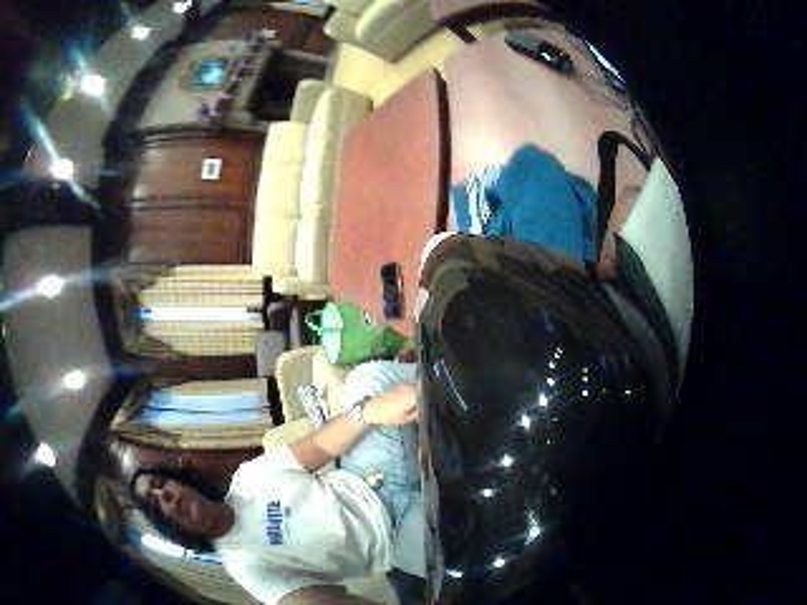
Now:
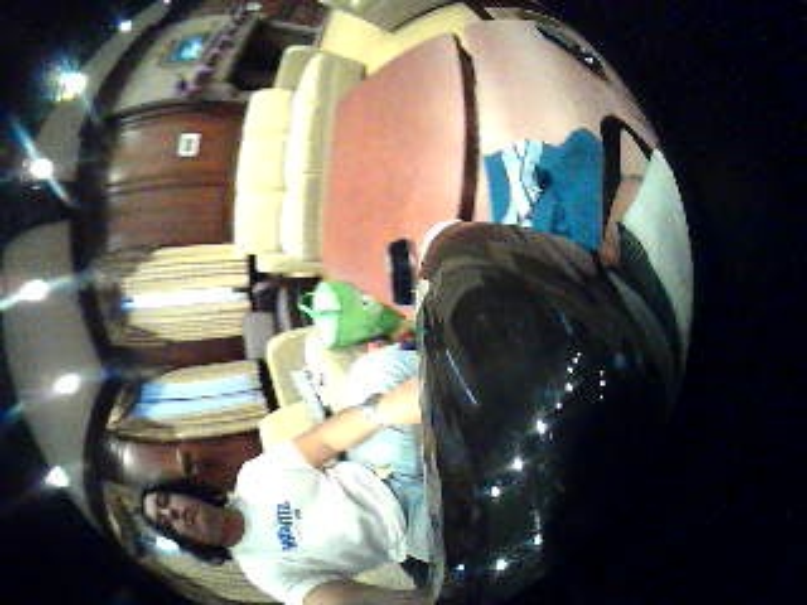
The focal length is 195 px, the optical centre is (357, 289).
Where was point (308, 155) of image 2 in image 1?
[320, 186]
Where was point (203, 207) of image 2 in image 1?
[223, 230]
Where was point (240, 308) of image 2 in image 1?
[254, 328]
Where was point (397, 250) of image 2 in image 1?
[394, 272]
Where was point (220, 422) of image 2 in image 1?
[225, 436]
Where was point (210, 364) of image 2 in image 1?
[221, 380]
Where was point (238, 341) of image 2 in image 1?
[249, 360]
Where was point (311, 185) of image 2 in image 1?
[322, 214]
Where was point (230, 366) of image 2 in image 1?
[240, 383]
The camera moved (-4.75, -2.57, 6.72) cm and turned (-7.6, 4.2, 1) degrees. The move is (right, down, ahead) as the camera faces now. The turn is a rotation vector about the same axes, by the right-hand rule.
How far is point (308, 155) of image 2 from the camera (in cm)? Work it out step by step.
In image 1: (320, 186)
Lens distortion: too large to triangulate
Depth ≈ 99.8 cm
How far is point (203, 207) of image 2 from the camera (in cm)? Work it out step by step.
In image 1: (223, 230)
Lens distortion: too large to triangulate
Depth ≈ 210.2 cm
